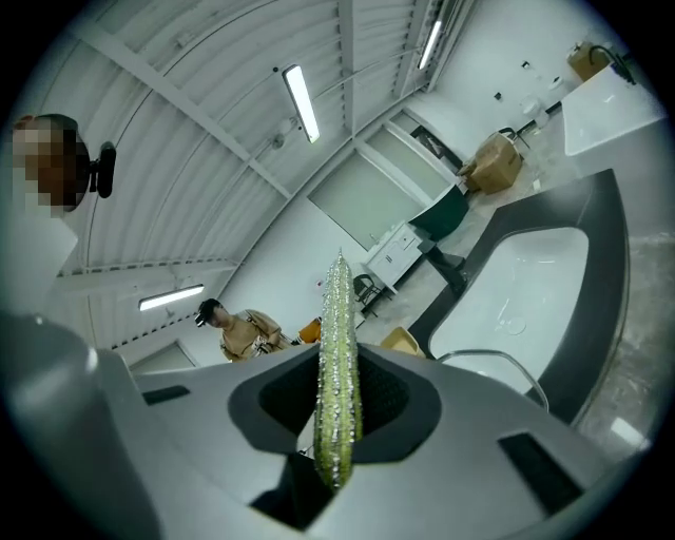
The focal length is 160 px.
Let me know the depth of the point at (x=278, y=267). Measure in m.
Approximately 3.211 meters.
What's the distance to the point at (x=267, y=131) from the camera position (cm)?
That's 157.9 centimeters.
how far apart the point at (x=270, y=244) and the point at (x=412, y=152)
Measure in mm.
The distance is about 3839 millimeters.
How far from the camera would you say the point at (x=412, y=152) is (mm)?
It's 3006 millimeters away.
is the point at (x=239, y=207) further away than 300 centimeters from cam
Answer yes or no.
no
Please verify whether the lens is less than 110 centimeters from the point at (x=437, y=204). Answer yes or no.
no
